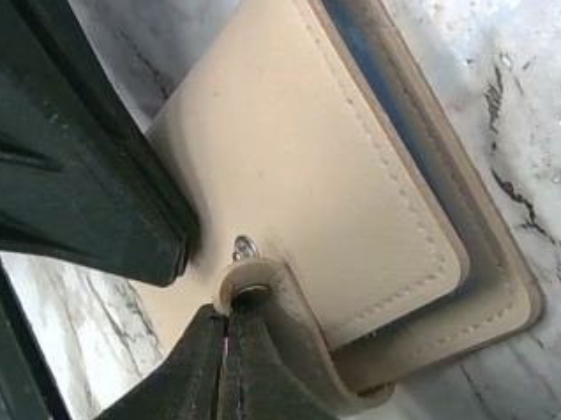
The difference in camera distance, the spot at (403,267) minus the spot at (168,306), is -6.8 cm.
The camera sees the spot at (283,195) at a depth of 13.6 cm.
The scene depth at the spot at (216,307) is 13.8 cm.
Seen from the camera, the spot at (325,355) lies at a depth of 13.6 cm.
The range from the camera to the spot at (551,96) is 10.9 cm.
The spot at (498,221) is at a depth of 11.9 cm.
